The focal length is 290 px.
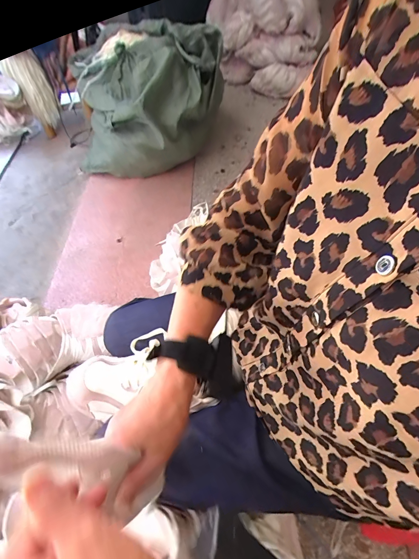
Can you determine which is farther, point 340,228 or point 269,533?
point 269,533

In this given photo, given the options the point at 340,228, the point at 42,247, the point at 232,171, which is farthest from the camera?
the point at 232,171

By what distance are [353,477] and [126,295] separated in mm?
916

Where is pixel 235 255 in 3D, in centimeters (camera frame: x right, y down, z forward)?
(2.7, -2.5, 31.0)

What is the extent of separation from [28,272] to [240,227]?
1.22 meters

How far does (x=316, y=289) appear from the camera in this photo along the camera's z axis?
0.756 feet

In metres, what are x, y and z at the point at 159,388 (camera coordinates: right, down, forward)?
(-0.048, 0.104, 0.279)

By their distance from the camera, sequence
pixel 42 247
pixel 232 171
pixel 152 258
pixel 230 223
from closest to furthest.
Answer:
pixel 230 223
pixel 152 258
pixel 42 247
pixel 232 171

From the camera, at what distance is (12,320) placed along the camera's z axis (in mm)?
787

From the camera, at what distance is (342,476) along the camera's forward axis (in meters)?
0.26

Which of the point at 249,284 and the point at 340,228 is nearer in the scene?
the point at 340,228

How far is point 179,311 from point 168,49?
52.50 inches

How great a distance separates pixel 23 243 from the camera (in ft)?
4.05

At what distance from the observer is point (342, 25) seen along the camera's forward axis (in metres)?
0.21

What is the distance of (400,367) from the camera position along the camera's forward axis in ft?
0.56

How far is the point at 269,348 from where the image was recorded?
0.36m

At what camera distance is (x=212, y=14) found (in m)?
1.68

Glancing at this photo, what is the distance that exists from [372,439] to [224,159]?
4.880ft

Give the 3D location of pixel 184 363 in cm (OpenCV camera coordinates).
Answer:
(-2.5, 8.1, 28.1)

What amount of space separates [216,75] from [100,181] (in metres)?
0.71

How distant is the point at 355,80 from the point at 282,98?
182.8 cm

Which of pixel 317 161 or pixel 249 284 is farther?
pixel 249 284

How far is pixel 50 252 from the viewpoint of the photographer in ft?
3.99
